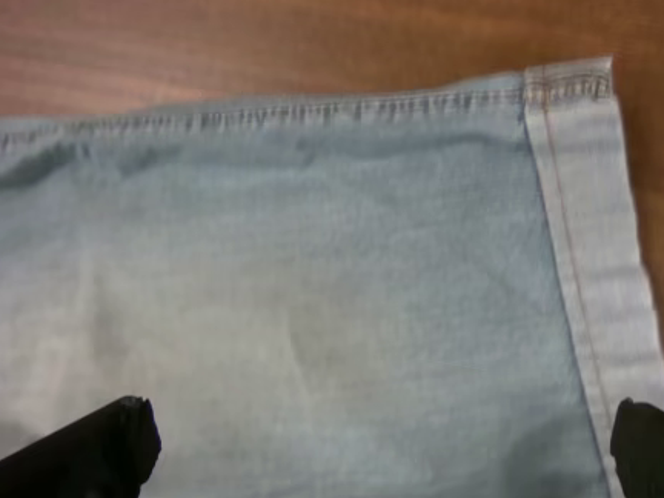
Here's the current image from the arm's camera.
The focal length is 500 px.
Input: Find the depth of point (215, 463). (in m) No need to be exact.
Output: about 0.24 meters
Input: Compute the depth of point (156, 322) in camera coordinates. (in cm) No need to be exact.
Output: about 26 centimeters
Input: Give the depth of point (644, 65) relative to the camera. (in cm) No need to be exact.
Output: about 21 centimeters
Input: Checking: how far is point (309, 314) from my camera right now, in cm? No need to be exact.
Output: about 24 centimeters
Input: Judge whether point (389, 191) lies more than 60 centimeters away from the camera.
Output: no
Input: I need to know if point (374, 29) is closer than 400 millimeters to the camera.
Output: yes
